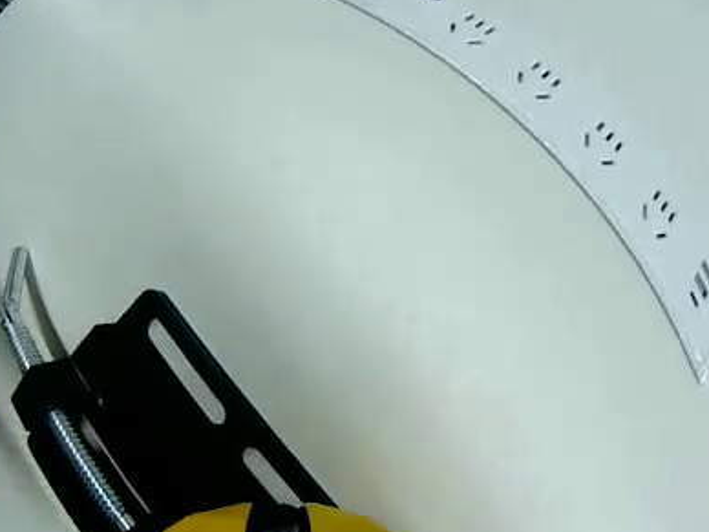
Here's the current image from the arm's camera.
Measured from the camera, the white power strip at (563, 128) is 16 cm away.
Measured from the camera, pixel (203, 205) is 17 cm away.
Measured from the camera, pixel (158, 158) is 18 cm away.
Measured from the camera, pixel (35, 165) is 19 cm away.
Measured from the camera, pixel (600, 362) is 14 cm away.
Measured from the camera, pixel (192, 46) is 19 cm away.
